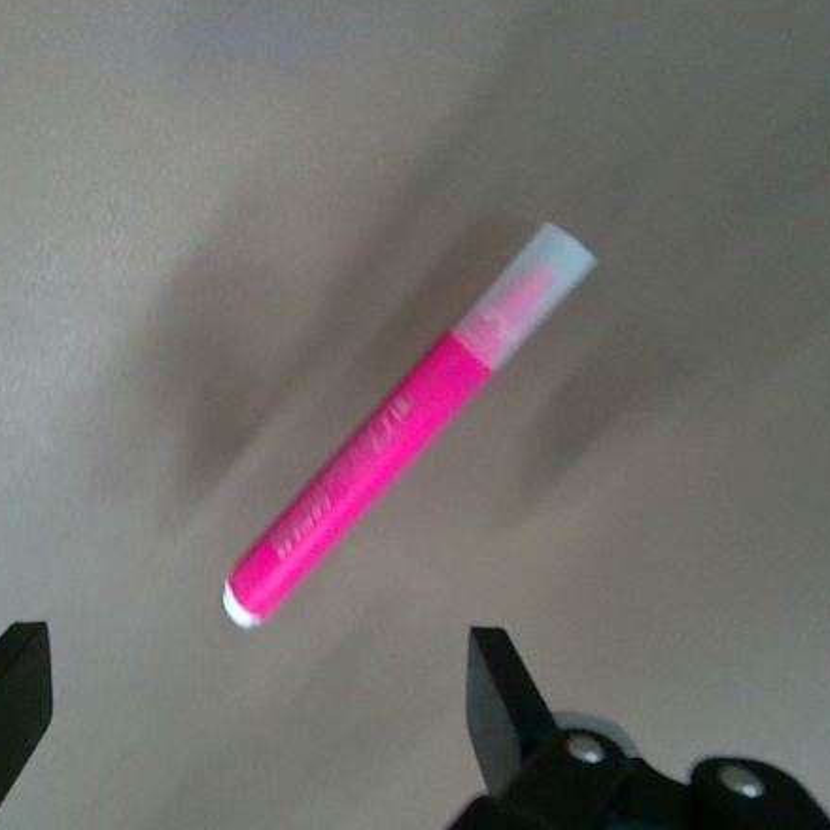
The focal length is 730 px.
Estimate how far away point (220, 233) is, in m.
0.181
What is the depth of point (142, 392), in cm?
19.4
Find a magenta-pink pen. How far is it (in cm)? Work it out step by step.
Position in the image: (547, 271)
Opposite edges: (229, 615), (575, 240)
Apparent size = √((575 - 229)² + (615 - 240)²) = 510 px
Real size ≈ 13.4 cm
Depth = focal length × real size / apparent size = 730 × 13.4 / 510 = 19.2 cm
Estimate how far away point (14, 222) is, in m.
0.179
